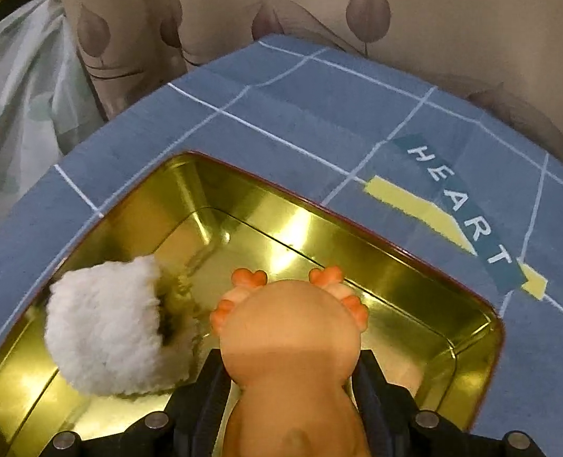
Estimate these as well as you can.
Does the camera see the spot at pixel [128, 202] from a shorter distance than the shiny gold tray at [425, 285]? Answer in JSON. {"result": false}
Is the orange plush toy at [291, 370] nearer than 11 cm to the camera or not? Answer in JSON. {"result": true}
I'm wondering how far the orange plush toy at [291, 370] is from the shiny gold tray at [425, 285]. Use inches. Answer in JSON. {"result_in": 2.6}
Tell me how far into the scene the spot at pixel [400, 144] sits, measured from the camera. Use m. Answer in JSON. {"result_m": 0.226}
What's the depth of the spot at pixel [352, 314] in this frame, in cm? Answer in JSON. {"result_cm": 11.4}
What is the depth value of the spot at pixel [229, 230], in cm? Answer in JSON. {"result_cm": 18.6}
